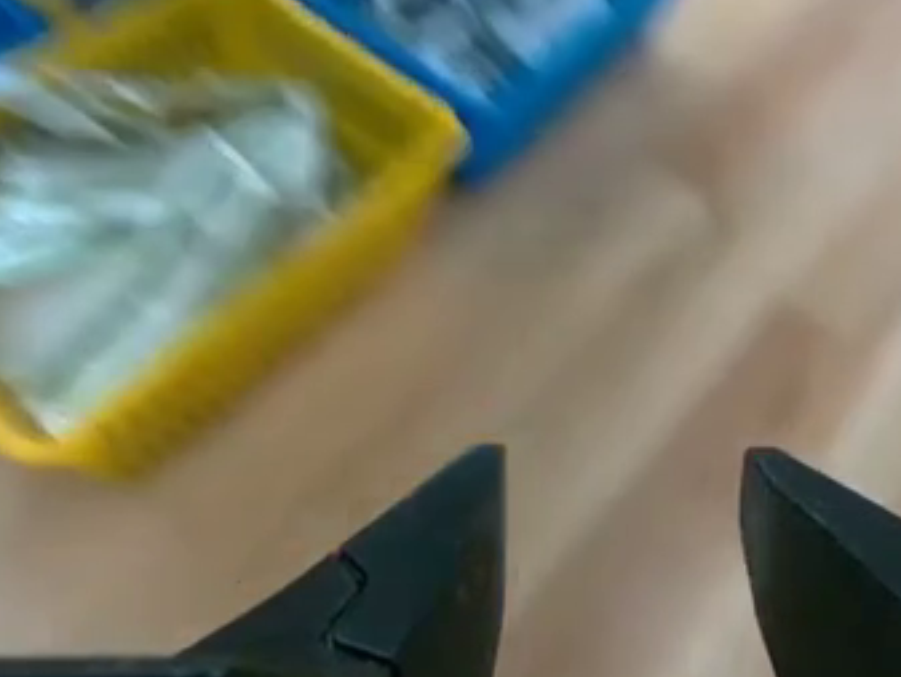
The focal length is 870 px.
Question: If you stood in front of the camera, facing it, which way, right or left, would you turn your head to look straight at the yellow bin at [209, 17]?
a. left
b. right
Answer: b

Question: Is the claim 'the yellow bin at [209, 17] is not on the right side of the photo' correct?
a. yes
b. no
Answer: a

